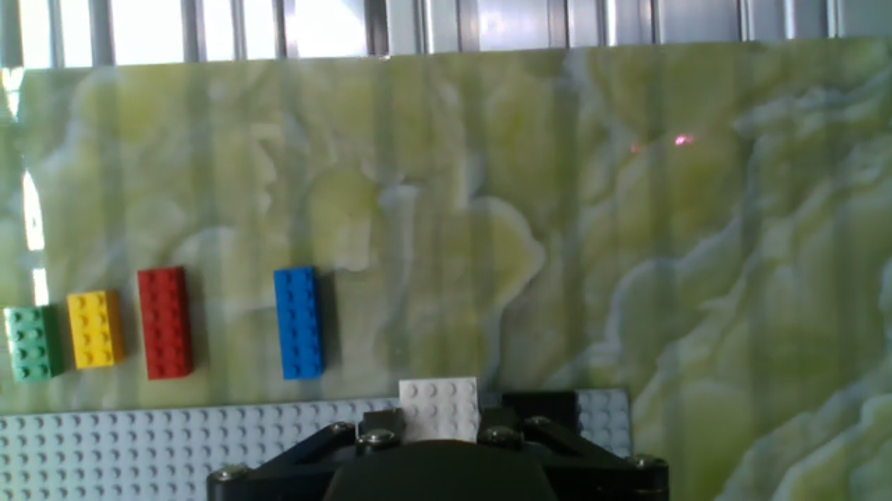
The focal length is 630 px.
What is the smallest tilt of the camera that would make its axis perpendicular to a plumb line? about 88°
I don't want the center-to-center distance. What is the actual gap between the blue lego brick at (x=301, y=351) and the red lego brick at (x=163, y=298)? about 1.5 in
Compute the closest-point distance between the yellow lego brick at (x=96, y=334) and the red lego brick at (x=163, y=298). about 0.4 in
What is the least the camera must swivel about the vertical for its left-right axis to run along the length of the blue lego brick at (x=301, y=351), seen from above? about 85°
